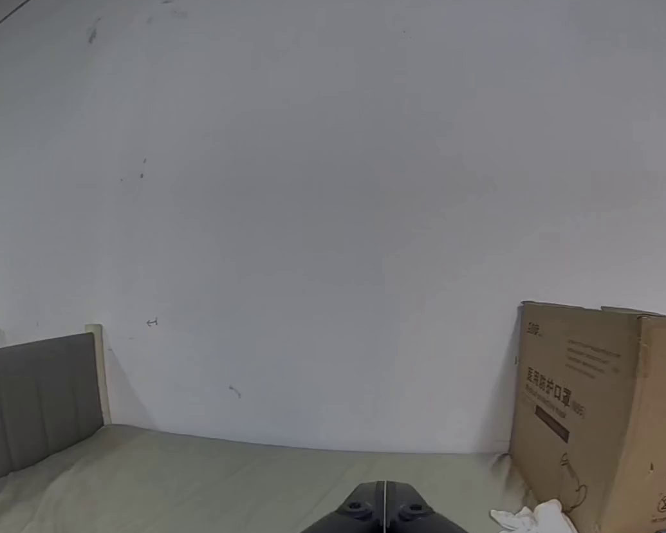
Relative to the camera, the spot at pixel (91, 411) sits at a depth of 113.2 cm.
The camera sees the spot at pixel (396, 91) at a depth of 115.6 cm.
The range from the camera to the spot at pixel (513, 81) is 109.4 cm.
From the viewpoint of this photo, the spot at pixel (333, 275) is 114.1 cm away.
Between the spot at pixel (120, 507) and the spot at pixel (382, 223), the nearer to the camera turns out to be the spot at pixel (120, 507).
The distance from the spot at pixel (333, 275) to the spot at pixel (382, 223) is 22.3 cm.
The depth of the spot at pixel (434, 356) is 107.2 cm.
